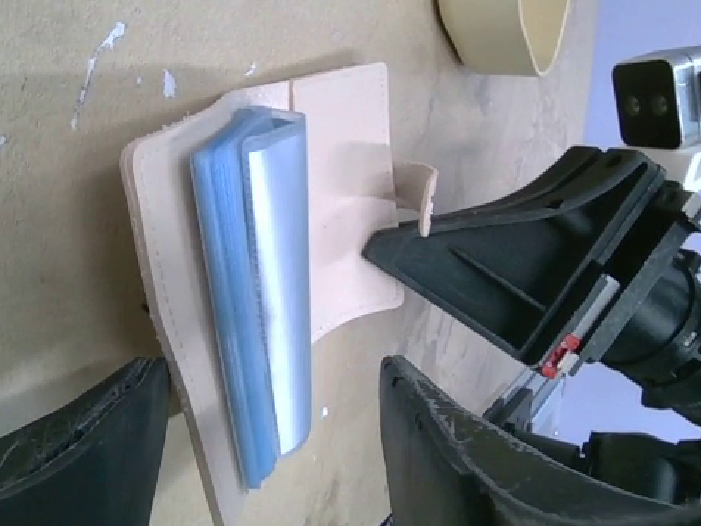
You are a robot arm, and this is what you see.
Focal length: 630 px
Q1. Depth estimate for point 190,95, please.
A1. 18 centimetres

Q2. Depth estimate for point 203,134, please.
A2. 15 centimetres

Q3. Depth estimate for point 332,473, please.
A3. 30 centimetres

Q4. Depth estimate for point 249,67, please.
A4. 20 centimetres

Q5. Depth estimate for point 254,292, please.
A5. 16 centimetres

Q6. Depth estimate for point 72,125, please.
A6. 15 centimetres

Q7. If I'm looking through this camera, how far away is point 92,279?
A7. 16 centimetres

